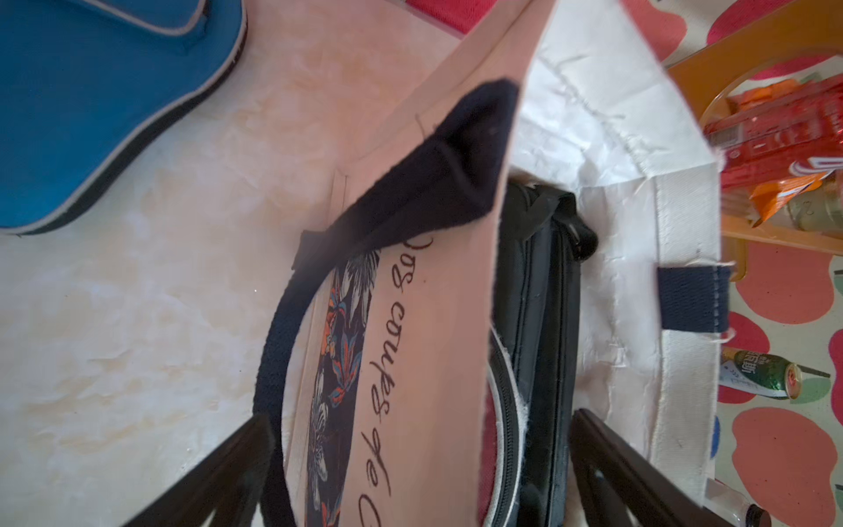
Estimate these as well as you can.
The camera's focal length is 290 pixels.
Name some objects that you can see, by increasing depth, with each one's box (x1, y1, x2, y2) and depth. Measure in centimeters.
- black zippered pouch: [481, 182, 597, 527], 19.6 cm
- clear plastic bottle: [705, 479, 771, 527], 45.6 cm

